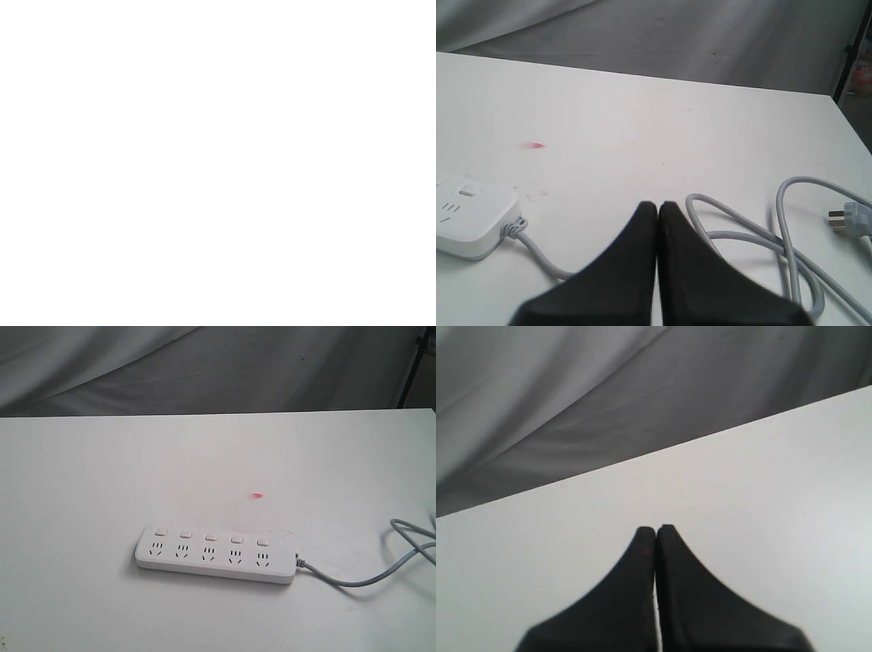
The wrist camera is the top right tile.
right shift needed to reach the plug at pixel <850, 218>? Yes
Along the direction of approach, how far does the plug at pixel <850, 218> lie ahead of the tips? 20.1 cm
